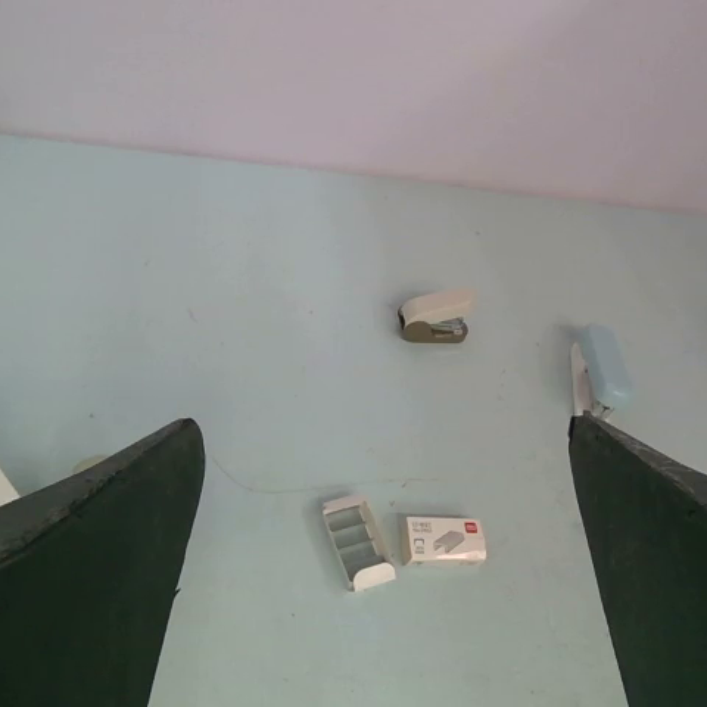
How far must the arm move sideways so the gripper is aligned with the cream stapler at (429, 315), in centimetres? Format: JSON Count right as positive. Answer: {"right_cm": 3.5}
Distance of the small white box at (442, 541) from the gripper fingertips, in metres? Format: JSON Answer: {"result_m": 0.302}
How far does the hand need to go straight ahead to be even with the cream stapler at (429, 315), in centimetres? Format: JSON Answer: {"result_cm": 29.6}
